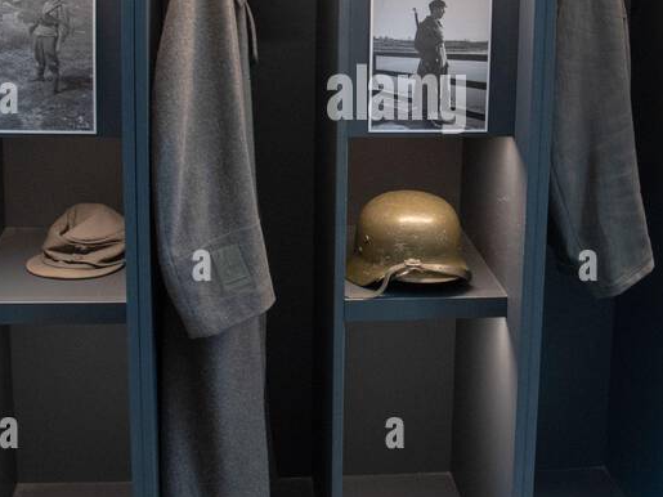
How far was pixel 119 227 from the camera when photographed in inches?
128

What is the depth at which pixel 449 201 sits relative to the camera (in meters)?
3.65

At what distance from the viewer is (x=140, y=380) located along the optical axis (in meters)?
2.97

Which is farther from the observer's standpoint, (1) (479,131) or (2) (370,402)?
(2) (370,402)

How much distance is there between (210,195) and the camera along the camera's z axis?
288 cm

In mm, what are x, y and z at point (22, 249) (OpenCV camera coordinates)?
(-874, -2, 3392)

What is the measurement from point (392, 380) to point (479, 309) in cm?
83

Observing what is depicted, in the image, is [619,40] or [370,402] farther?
[370,402]

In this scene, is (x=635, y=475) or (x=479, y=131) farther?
(x=635, y=475)

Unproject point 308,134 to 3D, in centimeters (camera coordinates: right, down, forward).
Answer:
(-7, -35, 358)

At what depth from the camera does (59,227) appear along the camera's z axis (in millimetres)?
3244

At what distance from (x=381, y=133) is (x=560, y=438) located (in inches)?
58.1

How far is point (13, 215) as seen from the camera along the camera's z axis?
3593 millimetres

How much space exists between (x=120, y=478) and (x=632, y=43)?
2102 millimetres

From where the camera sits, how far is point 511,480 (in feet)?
10.1

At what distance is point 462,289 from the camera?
3096 mm

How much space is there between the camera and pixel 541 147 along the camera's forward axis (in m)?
2.87

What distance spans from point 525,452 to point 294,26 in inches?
55.1

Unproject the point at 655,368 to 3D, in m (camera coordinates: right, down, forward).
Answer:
(0.95, 0.35, 3.41)

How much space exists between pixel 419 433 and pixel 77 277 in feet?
4.29

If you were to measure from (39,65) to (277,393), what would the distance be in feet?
4.58
